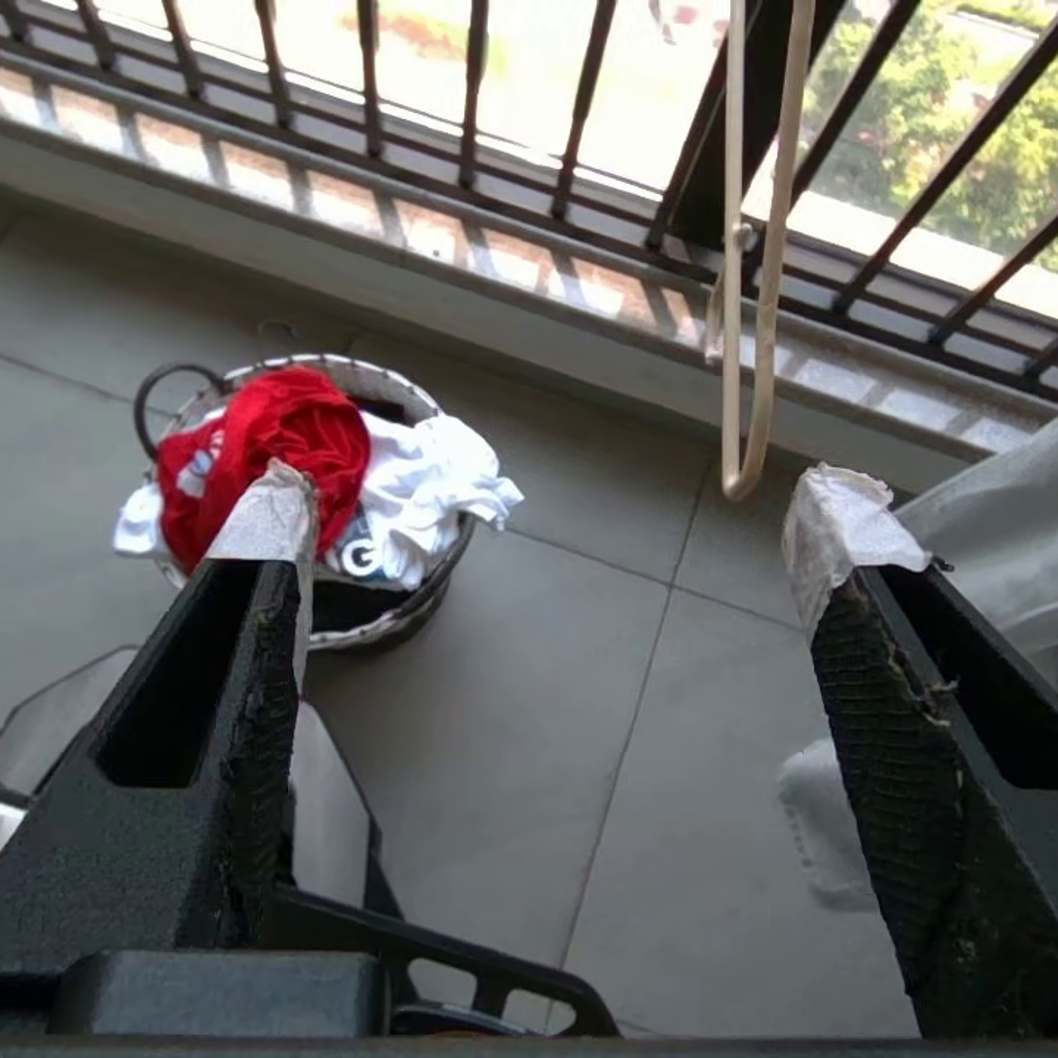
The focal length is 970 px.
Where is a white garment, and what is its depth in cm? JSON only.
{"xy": [432, 479], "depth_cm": 103.5}
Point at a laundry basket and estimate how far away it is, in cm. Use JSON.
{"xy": [387, 394], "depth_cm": 116.5}
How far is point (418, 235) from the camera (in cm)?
127.8
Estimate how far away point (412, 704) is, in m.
1.355
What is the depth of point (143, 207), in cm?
141.4
